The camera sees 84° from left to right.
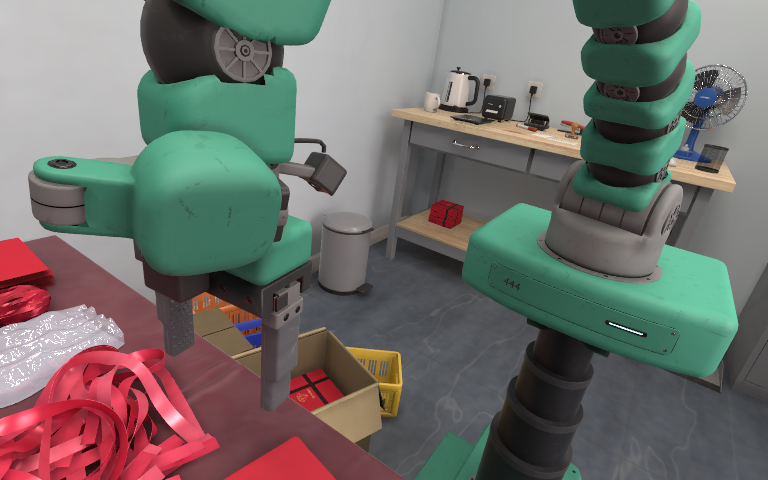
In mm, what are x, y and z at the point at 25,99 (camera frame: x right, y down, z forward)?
(-918, -360, 1102)

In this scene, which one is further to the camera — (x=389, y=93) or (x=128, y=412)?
(x=389, y=93)

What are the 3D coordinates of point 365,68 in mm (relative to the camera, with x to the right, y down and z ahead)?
(-94, -868, 2178)

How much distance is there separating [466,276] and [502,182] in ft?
6.80

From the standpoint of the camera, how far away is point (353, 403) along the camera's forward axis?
1.02m

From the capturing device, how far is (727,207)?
208.2cm

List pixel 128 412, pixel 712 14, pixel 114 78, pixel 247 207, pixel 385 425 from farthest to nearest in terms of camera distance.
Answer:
pixel 712 14, pixel 385 425, pixel 114 78, pixel 128 412, pixel 247 207

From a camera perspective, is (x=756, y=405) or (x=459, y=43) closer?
(x=756, y=405)

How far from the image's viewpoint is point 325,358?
50.09 inches

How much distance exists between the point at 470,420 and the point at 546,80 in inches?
72.56

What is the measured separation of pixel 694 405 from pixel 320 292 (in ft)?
5.56

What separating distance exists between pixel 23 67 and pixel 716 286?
5.067 ft

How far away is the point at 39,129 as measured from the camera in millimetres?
1147

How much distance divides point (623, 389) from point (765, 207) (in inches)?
44.02

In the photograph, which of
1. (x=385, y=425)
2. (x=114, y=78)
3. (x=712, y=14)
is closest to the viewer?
(x=114, y=78)

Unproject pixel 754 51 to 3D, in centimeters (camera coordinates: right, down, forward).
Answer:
(162.2, -82.5, 188.3)

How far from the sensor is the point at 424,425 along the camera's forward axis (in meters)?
1.48

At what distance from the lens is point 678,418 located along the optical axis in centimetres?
167.3

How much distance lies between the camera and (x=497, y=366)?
5.977ft

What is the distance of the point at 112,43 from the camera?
122.1 centimetres

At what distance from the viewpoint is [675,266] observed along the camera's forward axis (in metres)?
0.68

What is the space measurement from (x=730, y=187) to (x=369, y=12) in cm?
168.3
